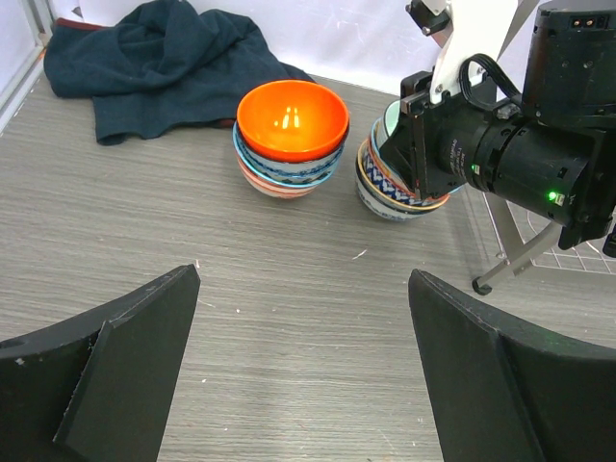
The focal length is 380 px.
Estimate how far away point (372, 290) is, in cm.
42.9
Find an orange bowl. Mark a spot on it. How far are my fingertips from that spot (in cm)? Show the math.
Where the fingertips would meet: pixel (302, 275), depth ≈ 14.9 cm
Orange bowl: pixel (294, 120), depth ≈ 40.8 cm
Forward = object depth − fingertip depth = 40.8 − 14.9 = 25.9 cm
Right of the fingertips ≈ -1.3 cm
Down from the fingertips ≈ -13.8 cm
Straight-line distance = √(forward² + right² + down²) = √(25.9² + (-1.3)² + (-13.8)²) = 29.4 cm
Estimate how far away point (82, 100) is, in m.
0.48
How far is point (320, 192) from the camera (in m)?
0.49
